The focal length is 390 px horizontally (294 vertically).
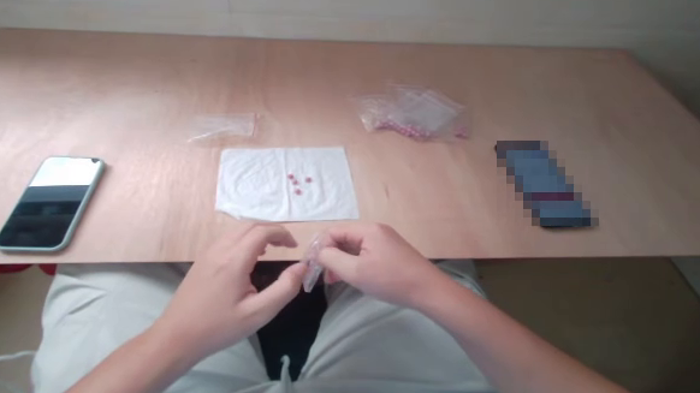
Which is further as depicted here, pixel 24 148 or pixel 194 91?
pixel 194 91

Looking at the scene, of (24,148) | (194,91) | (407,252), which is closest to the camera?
(407,252)

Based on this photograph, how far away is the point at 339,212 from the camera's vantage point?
1.677ft

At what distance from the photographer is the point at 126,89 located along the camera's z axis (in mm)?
555

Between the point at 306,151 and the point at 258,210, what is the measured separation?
128 millimetres

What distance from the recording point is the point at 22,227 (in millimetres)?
424

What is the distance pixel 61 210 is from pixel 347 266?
34.3 centimetres

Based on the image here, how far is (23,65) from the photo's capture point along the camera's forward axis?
1.778 feet

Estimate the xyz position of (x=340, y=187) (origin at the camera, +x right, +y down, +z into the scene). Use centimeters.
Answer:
(-1.3, -1.7, 52.8)

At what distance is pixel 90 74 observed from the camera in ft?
1.83

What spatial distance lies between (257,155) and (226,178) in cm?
6.0

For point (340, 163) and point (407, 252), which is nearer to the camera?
point (407, 252)

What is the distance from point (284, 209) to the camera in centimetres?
49.9

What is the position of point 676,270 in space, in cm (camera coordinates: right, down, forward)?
(85.1, 23.6, 121.5)

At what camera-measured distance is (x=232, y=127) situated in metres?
0.54

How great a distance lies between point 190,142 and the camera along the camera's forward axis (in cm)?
52.2

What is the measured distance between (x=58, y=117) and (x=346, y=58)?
0.49m

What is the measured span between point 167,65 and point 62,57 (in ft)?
0.57

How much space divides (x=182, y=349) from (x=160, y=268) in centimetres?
17.3

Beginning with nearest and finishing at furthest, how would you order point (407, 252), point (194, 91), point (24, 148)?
1. point (407, 252)
2. point (24, 148)
3. point (194, 91)

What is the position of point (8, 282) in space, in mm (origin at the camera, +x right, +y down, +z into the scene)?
(-764, 252, 896)

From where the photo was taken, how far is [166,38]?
619mm
